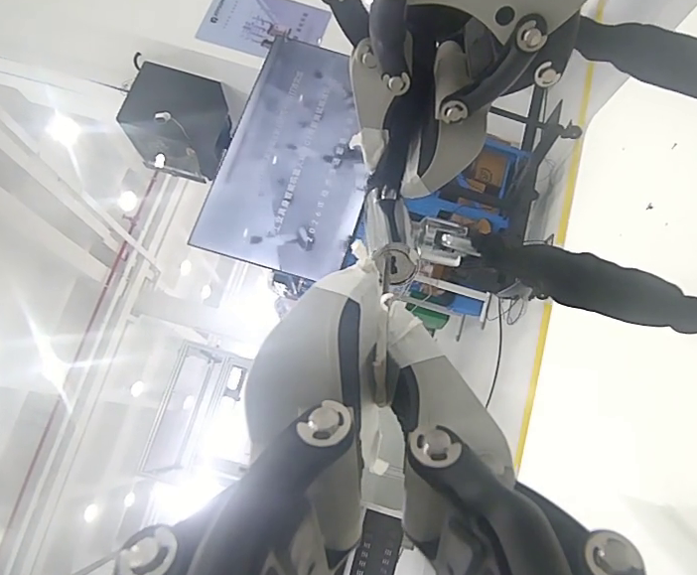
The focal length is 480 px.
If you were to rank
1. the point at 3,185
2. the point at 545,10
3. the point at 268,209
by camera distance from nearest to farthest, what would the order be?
the point at 545,10 → the point at 268,209 → the point at 3,185

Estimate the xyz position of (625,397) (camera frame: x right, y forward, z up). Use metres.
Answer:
(0.281, 0.455, -0.111)

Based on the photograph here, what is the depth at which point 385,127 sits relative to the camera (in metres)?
0.180

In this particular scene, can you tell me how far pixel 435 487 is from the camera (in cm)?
8.0

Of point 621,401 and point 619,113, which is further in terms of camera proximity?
point 619,113

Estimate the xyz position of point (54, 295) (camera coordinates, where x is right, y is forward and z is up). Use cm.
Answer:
(-331.2, 549.7, -9.2)

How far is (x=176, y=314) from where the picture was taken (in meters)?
5.575

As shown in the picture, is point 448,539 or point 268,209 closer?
point 448,539

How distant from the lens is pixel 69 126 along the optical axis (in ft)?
16.450

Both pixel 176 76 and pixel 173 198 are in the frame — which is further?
pixel 173 198

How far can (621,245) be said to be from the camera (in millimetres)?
555

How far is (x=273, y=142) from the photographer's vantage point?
9.176 ft

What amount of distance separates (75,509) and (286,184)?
499.7 cm

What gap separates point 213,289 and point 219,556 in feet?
19.564

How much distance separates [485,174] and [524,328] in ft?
4.017

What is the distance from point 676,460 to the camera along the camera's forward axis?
36.0 centimetres

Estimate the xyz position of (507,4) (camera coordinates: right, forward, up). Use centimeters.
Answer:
(4.6, 13.8, 8.2)

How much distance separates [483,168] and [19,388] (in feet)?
17.267

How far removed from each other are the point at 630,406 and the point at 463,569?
45.2 cm

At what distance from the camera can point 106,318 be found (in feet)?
18.144

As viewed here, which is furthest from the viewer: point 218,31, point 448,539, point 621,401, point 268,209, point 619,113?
point 218,31

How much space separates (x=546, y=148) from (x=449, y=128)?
2914 millimetres

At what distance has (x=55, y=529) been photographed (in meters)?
5.232
